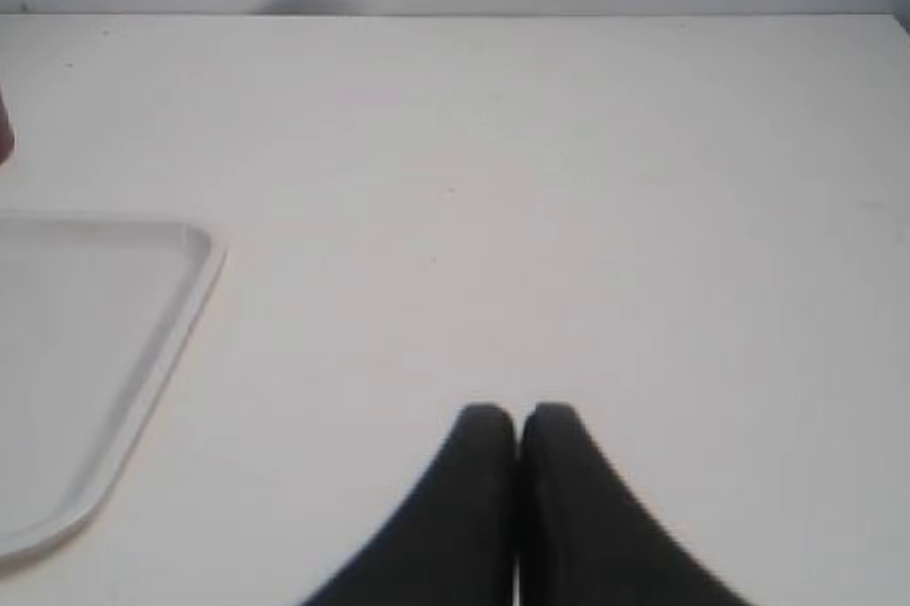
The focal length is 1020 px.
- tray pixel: (5, 381)
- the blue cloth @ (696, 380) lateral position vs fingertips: not found
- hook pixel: not in frame
